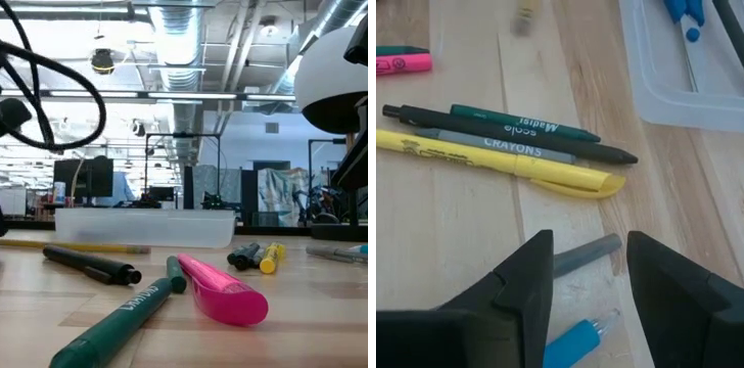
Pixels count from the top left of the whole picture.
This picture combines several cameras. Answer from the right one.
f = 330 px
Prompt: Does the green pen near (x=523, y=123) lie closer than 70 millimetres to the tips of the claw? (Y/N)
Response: N

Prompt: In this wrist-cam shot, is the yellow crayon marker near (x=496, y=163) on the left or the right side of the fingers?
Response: Left, I think.

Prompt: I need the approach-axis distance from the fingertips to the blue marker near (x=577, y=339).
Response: Around 20 millimetres to go.

